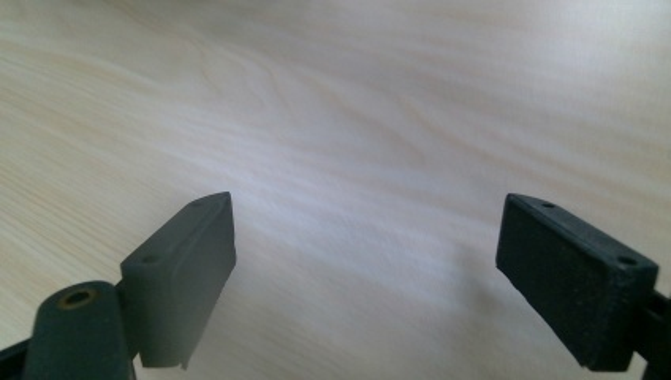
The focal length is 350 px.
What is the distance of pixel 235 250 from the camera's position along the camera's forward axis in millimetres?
124

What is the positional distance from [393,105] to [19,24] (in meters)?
0.216

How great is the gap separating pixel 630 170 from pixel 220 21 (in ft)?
0.642

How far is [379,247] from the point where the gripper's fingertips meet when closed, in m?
0.020

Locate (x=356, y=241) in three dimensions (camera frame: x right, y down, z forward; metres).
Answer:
(0.008, 0.019, 0.126)

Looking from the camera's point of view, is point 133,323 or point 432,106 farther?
point 432,106

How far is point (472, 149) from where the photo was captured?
137 mm

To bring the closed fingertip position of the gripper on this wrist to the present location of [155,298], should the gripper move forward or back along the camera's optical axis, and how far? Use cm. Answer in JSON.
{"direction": "back", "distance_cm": 4.9}

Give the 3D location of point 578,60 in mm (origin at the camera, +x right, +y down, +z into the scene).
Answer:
(106, -56, 149)

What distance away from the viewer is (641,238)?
0.117 m

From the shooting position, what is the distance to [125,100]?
0.537 feet

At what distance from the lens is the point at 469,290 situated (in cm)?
11.5

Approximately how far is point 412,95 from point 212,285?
0.112 m

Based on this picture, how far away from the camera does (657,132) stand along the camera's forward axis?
5.21 inches

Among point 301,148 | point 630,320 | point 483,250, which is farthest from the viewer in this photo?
point 301,148

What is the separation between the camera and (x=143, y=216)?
138 millimetres

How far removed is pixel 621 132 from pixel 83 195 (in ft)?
0.724

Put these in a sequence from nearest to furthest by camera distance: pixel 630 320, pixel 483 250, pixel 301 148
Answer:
pixel 630 320 → pixel 483 250 → pixel 301 148

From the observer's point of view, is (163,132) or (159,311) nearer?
(159,311)

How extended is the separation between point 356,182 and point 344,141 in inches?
0.77

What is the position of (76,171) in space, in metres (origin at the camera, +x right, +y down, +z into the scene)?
(-0.113, -0.008, 0.150)

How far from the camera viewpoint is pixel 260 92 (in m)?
0.158

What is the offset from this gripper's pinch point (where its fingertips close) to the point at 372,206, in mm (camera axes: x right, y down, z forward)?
(5, 0, 18)

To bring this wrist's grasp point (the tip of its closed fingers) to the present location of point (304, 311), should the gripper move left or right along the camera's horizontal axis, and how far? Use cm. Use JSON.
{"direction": "left", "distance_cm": 1.9}

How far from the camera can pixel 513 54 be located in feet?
0.504

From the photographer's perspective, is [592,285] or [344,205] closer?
[592,285]
